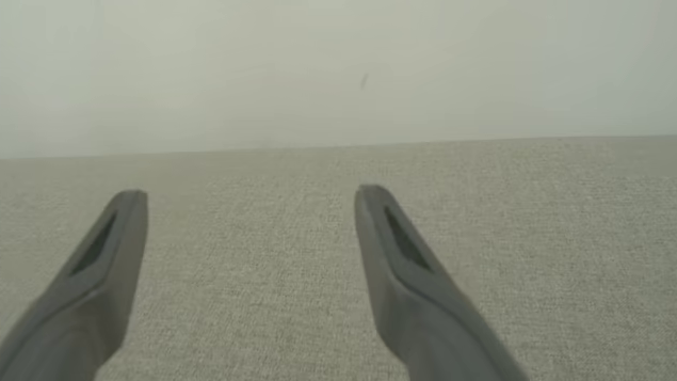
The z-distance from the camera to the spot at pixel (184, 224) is 30.7cm.
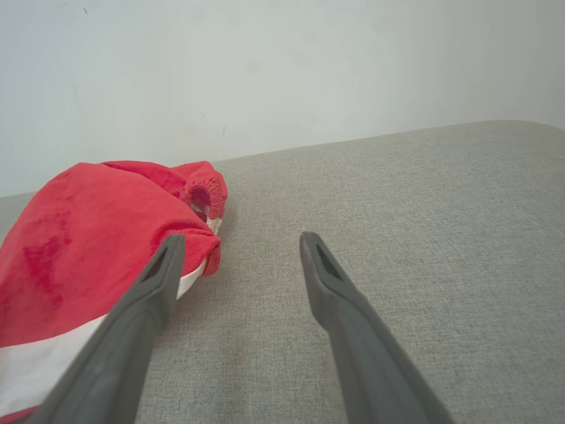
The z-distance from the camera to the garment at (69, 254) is 17.8cm.
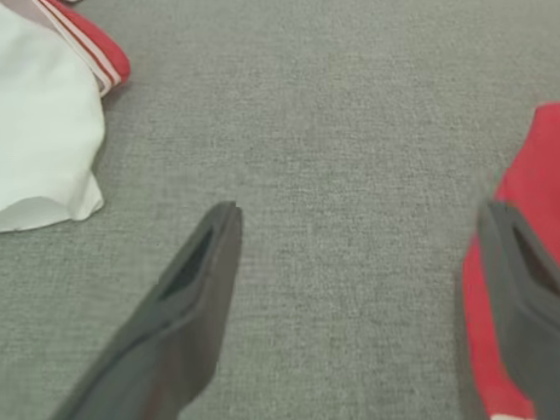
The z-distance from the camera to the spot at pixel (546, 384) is 7.4cm.
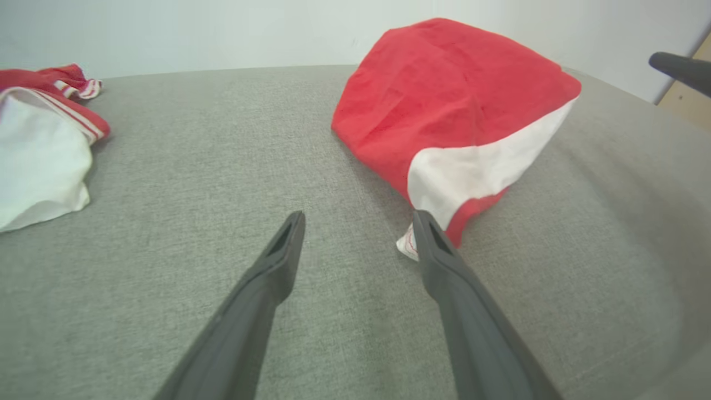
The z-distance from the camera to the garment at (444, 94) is 19.3cm.
